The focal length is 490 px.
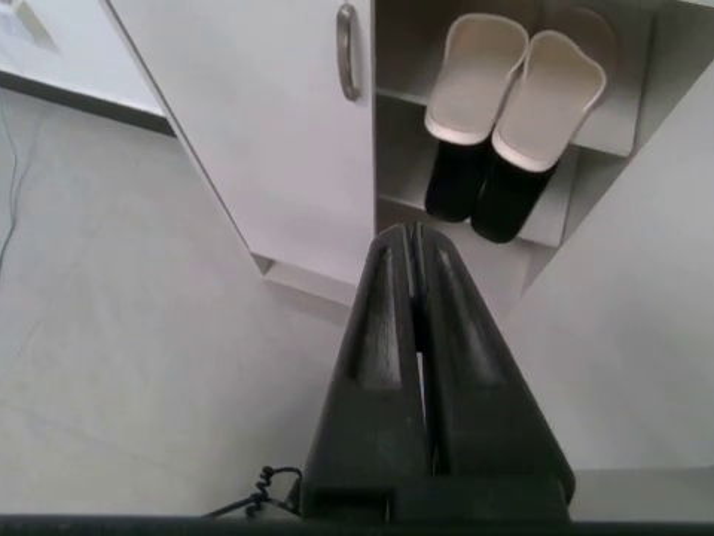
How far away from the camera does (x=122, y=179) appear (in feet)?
4.24

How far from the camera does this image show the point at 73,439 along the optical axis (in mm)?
1101

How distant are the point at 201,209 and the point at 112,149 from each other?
0.32 metres

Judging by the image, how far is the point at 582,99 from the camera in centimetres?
51.5

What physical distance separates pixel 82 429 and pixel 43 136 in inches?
31.60

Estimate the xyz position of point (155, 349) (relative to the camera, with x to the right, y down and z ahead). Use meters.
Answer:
(-0.466, 0.187, 1.137)

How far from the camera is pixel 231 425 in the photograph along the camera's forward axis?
1.07 meters

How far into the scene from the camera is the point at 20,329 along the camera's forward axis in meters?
1.19

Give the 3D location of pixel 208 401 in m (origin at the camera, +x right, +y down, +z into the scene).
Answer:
(-0.330, 0.296, 1.093)

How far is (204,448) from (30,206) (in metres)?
0.81

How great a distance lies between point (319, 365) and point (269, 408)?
141 millimetres

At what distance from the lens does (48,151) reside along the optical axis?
1338mm

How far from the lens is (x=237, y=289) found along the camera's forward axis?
1.17 m

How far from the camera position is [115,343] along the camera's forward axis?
1153 mm

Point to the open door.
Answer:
(708,268)
